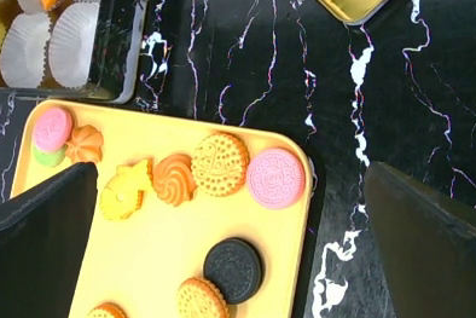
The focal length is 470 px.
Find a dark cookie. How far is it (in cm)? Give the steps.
Pixel: (233, 269)
Endpoints: (214, 245), (255, 291)
Apparent size = √((255 - 214)² + (291 - 245)²) = 62 px
Physical size ≈ 4.4 cm
Depth = focal length × physical size / apparent size = 470 × 4.4 / 62 = 33.4 cm
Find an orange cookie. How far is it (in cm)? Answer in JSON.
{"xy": [203, 312], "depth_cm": 33.8}
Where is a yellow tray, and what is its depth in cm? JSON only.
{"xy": [139, 258], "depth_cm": 39.7}
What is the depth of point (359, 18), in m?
0.33
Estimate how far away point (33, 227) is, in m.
0.10
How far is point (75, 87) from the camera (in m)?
0.43
